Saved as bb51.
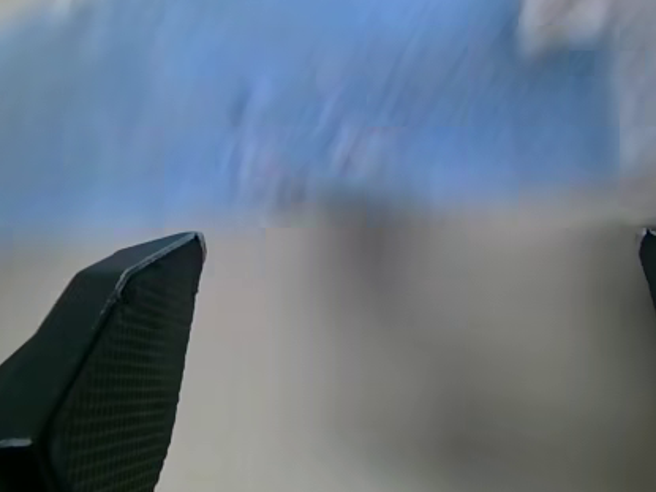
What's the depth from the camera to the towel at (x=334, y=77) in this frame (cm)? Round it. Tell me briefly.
14 cm or so.
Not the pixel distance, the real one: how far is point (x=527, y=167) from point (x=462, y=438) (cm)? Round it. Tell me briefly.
The distance is about 5 cm.
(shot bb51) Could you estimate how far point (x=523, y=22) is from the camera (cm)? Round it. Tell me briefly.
Maybe 11 cm.
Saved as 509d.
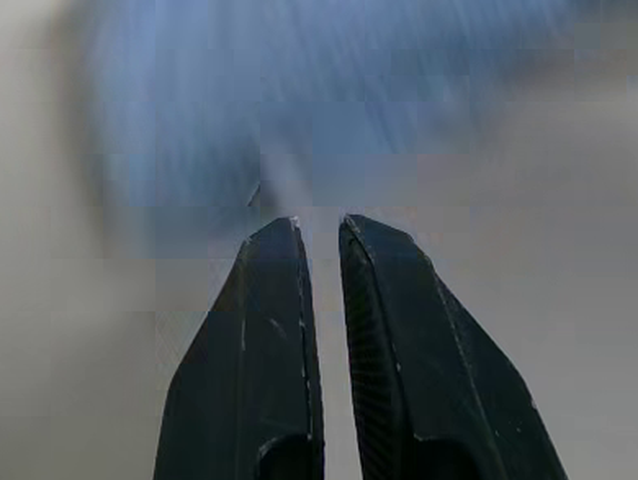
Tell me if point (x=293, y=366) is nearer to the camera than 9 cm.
Yes
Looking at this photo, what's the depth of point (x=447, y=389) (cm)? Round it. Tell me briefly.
Approximately 7 cm.
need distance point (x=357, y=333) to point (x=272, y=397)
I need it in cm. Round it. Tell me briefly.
roughly 2 cm
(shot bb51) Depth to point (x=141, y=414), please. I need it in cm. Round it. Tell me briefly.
Close to 8 cm.
